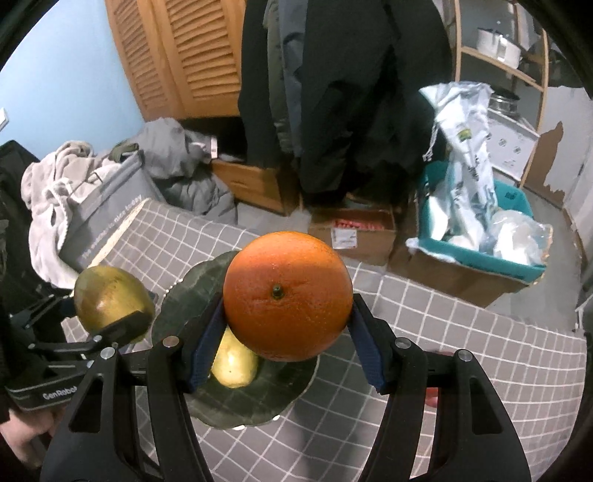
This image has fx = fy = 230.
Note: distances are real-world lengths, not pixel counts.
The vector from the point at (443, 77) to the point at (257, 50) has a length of 42.2 cm.
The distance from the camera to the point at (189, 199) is 80.7 cm.
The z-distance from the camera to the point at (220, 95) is 59.8 cm.
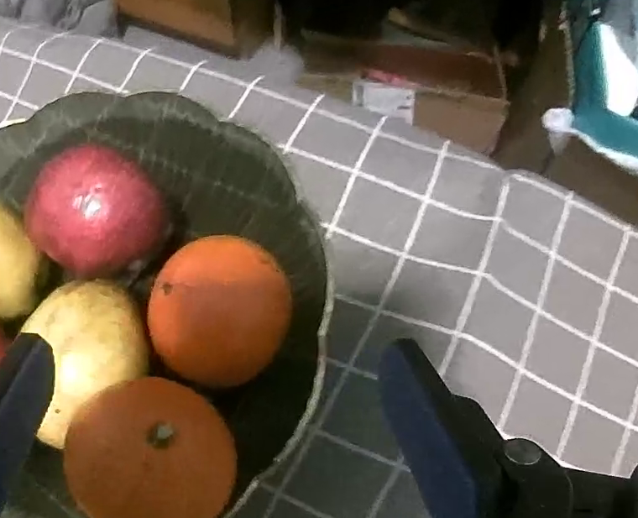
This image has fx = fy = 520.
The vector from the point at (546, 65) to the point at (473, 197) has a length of 32.0 cm.
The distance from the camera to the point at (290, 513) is 20.5 cm.
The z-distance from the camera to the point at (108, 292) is 21.4 cm.
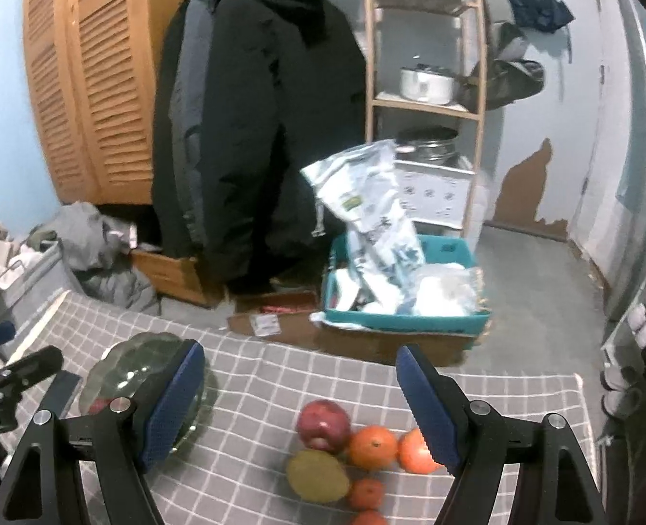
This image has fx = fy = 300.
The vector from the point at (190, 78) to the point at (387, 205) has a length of 52.1 cm.
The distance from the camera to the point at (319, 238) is 69.2 cm.
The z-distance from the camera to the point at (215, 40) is 46.1 cm.
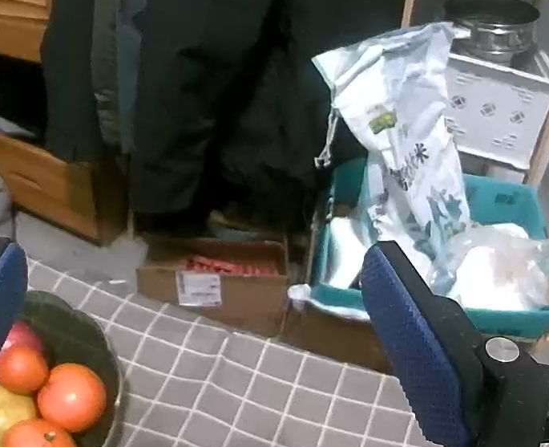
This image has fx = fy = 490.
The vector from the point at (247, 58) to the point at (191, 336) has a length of 34.9 cm.
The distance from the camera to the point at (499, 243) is 62.1 cm.
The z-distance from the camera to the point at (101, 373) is 43.2 cm.
